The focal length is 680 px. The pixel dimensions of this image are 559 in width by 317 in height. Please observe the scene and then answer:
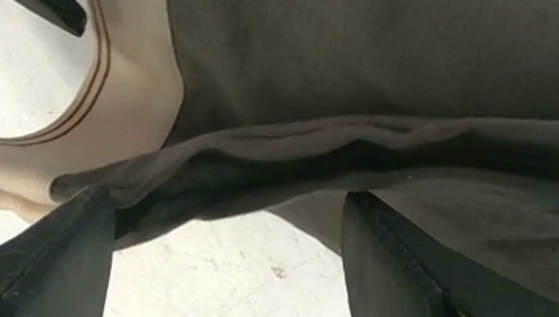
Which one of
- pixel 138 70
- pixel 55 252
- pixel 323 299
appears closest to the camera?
pixel 55 252

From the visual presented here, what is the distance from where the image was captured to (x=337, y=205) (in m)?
0.184

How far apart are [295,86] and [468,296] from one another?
0.093 meters

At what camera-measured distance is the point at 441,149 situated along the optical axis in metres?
0.146

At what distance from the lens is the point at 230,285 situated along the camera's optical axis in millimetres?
247

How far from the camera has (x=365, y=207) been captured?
0.129m

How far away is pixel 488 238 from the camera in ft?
0.487

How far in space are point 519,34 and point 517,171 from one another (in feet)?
0.093

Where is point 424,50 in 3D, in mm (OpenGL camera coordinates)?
(31, 24, -147)

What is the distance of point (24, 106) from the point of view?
0.918ft

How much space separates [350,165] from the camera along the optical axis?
15.8 centimetres

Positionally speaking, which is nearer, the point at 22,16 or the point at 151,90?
the point at 151,90

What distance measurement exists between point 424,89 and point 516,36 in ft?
0.076

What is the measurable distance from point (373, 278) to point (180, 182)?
0.061m

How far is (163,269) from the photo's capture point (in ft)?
0.887

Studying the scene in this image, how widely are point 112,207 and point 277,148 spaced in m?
0.040

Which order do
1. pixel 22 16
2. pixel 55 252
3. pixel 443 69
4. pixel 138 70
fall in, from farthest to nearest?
pixel 22 16
pixel 138 70
pixel 443 69
pixel 55 252

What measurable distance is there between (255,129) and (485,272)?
78 mm

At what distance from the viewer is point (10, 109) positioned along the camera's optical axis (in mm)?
289

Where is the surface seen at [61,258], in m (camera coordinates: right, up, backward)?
(-0.033, -0.015, -0.102)

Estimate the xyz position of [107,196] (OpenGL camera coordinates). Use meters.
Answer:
(-0.036, -0.008, -0.140)

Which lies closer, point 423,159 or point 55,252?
point 55,252

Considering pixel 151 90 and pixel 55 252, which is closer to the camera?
pixel 55 252
